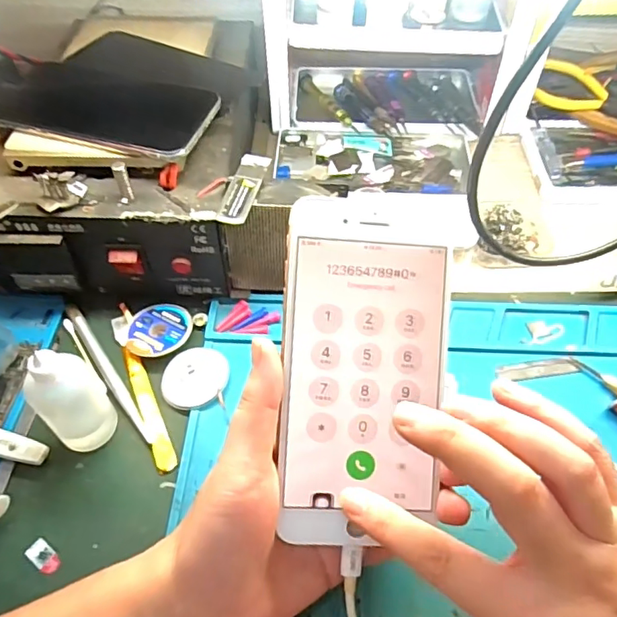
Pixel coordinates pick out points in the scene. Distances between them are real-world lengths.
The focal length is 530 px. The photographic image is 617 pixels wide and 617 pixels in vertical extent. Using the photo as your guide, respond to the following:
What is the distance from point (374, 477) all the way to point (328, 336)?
6.9cm

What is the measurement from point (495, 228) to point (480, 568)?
0.28 metres

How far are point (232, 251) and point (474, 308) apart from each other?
17.7cm

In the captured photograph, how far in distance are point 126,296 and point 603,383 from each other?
1.079 feet

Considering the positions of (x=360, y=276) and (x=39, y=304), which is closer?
(x=360, y=276)

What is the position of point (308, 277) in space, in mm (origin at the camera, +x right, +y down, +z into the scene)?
(0, -14, 240)

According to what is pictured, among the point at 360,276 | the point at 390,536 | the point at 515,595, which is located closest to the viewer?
the point at 515,595

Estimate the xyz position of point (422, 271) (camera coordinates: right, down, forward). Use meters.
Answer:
(0.053, -0.017, 0.245)

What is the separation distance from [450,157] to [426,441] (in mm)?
363

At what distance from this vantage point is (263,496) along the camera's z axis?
22.7 cm

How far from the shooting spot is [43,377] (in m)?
0.28

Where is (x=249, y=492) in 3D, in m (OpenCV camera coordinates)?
(-0.025, 0.077, 0.222)

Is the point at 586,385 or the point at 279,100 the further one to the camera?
the point at 279,100

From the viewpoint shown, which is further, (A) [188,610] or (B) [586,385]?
(B) [586,385]

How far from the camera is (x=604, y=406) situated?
333 millimetres

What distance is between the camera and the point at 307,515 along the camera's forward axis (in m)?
0.24

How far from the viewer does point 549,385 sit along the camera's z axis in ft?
1.14

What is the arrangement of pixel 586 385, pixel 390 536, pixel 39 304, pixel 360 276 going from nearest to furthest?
pixel 390 536 → pixel 360 276 → pixel 586 385 → pixel 39 304

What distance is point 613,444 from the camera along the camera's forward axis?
1.060ft

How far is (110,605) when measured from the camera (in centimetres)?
22.6

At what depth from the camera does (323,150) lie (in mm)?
496

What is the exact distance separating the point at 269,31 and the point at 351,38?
73mm

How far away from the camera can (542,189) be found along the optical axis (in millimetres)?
461
